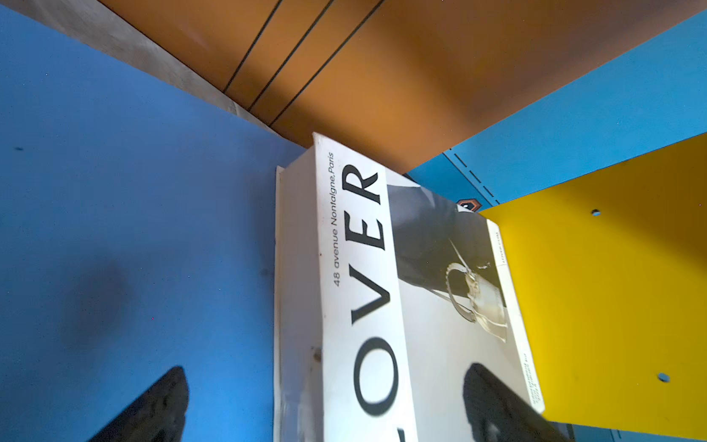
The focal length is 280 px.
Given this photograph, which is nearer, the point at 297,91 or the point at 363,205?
the point at 363,205

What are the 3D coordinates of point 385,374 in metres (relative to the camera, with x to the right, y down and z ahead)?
(0.016, 0.076, 0.154)

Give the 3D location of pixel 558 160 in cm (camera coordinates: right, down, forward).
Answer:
(28.9, -8.0, 43.4)

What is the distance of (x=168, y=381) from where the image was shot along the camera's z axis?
0.256 ft

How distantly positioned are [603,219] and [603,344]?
102mm

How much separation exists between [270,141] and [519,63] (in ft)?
0.953

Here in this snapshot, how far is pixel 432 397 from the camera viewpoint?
0.176 meters

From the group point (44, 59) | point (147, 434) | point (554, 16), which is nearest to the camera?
point (147, 434)

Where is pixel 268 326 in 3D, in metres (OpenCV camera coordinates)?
(-0.048, 0.054, 0.154)

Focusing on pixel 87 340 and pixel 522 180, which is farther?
pixel 522 180

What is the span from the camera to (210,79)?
350 millimetres

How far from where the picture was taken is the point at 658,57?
12.38 inches

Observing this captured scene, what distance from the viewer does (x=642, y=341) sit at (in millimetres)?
249

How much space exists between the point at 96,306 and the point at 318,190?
0.108 metres

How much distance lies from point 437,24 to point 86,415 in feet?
1.202

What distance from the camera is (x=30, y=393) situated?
0.279 ft

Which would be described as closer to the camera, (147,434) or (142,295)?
(147,434)

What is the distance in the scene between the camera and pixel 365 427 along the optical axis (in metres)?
0.135

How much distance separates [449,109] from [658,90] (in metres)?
0.211

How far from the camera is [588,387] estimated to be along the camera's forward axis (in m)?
0.264

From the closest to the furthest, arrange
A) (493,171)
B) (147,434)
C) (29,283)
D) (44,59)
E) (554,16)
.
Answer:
1. (147,434)
2. (29,283)
3. (44,59)
4. (554,16)
5. (493,171)

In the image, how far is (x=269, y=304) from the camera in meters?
0.157

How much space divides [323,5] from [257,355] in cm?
30.1
